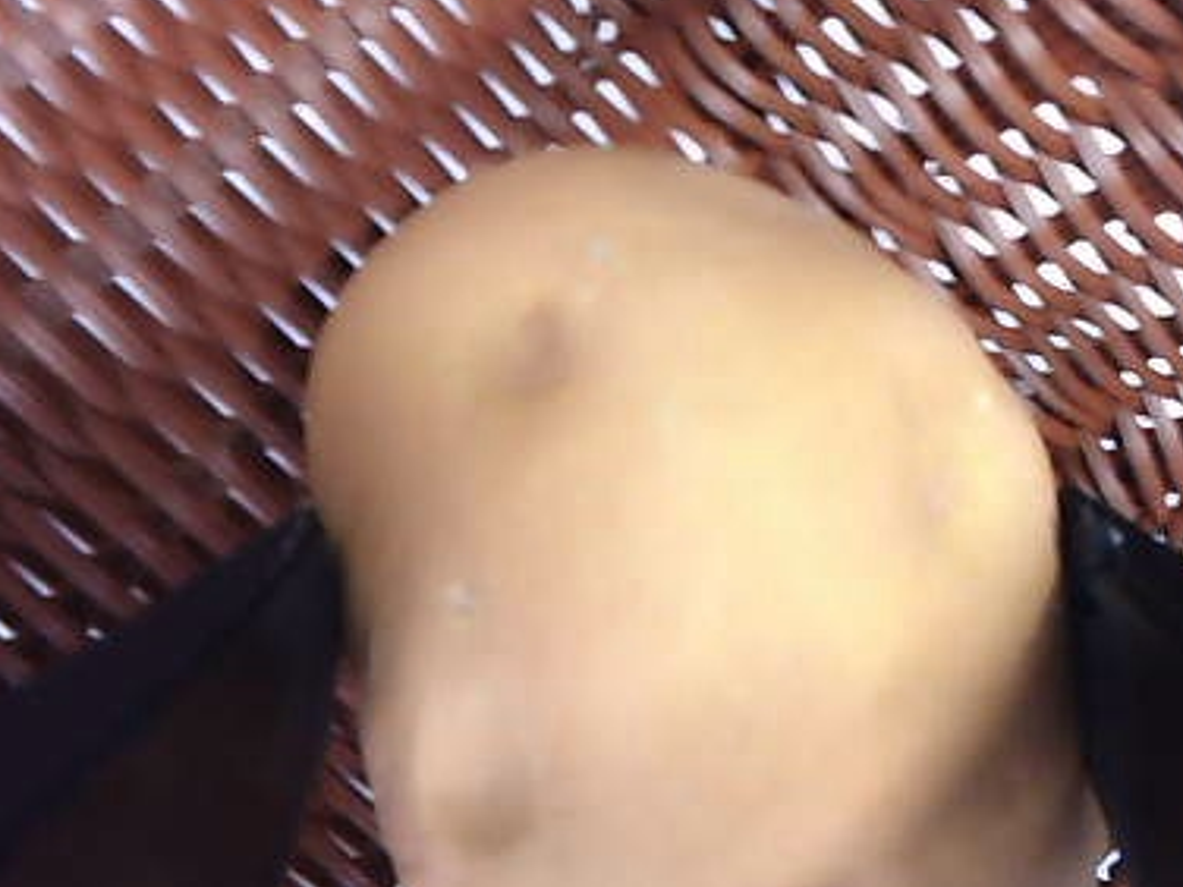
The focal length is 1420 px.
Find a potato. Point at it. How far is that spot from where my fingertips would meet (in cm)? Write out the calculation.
Where the fingertips would meet: pixel (699, 541), depth ~ 13.3 cm
Potato: pixel (687, 495), depth ~ 10.6 cm
Forward = object depth - fingertip depth = 10.6 - 13.3 = -2.7 cm
Right of the fingertips ~ -0.1 cm
Down from the fingertips ~ -0.9 cm
Straight-line distance = sqrt(forward**2 + right**2 + down**2) = sqrt((-2.7)**2 + (-0.1)**2 + (-0.9)**2) = 2.8 cm
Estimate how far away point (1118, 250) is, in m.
0.200
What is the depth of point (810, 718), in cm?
10.4
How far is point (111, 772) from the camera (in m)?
0.088
